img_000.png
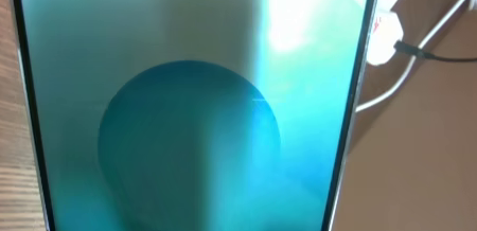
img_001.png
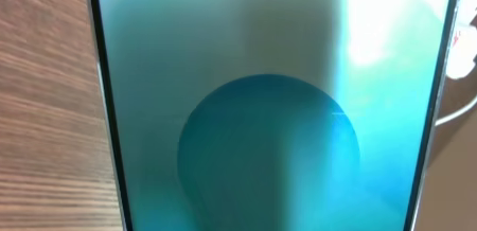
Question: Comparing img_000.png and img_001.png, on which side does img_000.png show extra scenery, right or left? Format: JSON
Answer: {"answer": "right"}

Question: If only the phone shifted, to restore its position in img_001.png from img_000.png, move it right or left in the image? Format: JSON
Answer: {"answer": "right"}

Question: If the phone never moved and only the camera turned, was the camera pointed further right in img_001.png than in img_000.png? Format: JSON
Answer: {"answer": "no"}

